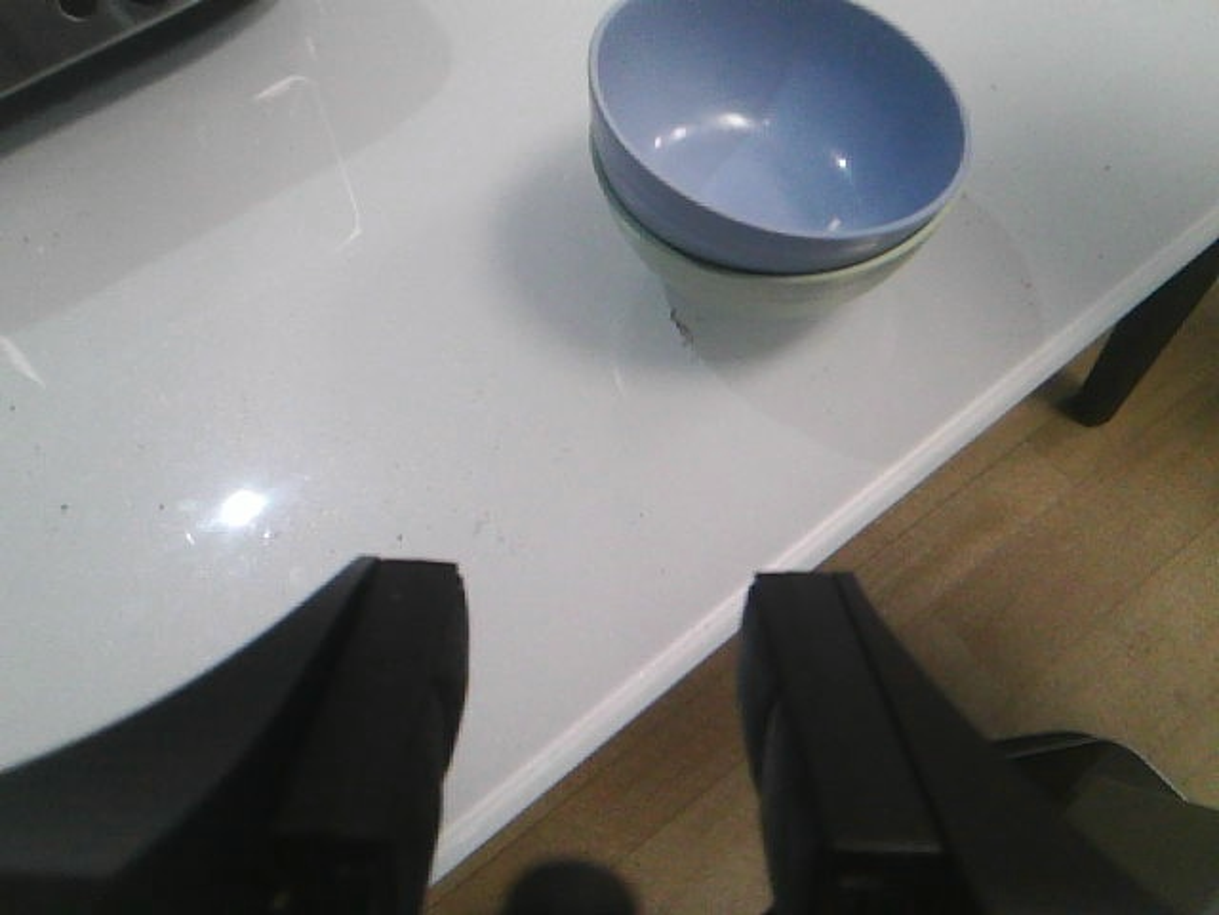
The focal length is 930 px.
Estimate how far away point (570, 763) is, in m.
0.30
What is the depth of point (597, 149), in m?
0.32
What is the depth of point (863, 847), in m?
0.07
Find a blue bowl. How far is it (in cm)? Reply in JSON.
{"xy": [776, 134], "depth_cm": 37.7}
